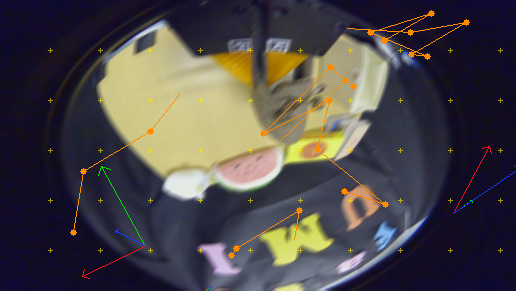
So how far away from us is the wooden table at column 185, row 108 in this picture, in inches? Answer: 12.6
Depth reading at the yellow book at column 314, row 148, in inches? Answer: 21.6
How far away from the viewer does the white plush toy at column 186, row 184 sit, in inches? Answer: 17.8
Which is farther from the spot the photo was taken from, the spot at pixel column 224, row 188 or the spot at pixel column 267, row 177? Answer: spot at pixel column 224, row 188
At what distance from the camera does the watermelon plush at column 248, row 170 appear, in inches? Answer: 19.7
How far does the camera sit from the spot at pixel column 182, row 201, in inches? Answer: 27.4
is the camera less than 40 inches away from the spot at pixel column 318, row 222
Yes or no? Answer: yes
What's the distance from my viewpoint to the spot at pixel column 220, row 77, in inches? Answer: 10.8
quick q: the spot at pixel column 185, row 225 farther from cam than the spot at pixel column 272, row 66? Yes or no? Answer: yes
